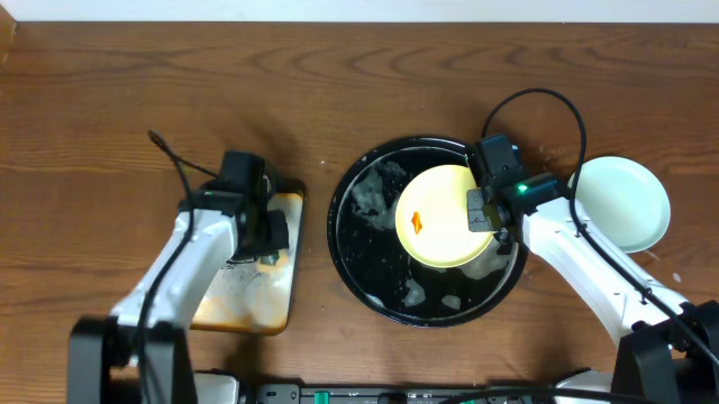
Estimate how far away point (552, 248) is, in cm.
54.7
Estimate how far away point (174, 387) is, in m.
0.432
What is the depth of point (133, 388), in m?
0.456
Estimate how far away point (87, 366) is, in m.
0.428
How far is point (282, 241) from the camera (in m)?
0.781
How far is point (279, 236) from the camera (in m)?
0.783
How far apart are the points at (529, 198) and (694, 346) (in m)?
0.212
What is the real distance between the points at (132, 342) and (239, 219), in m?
0.206
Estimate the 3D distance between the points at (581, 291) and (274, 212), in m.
0.453
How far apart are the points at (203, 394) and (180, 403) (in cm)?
14.2
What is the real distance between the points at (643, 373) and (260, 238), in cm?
50.6
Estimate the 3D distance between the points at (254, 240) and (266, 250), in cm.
5.4
